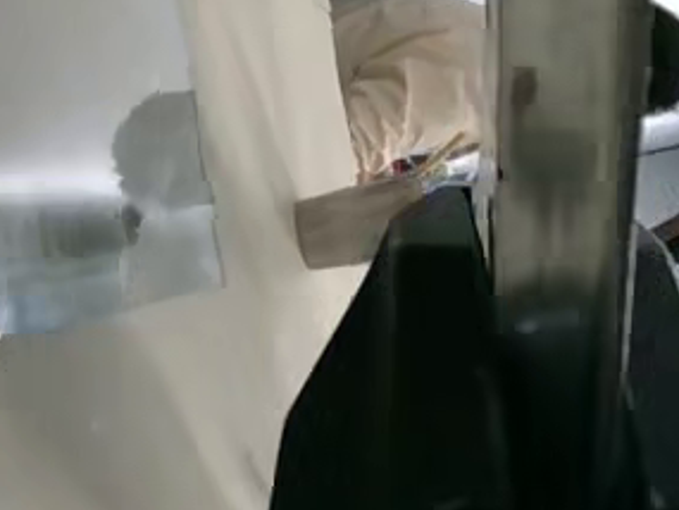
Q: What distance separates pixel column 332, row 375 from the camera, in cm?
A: Roughly 7.0 cm
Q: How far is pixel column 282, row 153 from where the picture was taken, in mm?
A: Roughly 479 mm
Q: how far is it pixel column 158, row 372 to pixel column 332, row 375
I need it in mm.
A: Roughly 222 mm
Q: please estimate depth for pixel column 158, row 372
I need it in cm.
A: Roughly 28.5 cm
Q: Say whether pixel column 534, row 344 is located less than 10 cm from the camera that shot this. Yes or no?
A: Yes
